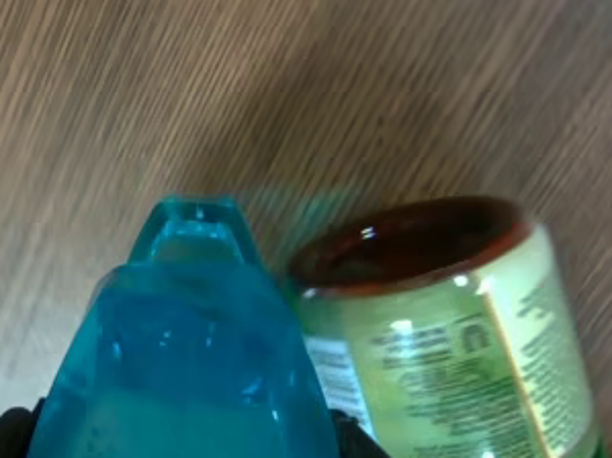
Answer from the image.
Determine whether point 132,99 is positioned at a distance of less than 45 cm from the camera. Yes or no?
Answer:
yes
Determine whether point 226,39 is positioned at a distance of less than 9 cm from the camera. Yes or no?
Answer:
no
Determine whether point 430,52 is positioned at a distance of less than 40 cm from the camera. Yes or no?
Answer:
yes
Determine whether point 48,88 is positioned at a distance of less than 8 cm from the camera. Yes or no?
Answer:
no
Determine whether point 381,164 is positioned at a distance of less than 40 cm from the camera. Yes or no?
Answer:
yes
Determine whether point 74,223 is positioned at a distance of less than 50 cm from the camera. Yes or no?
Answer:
yes
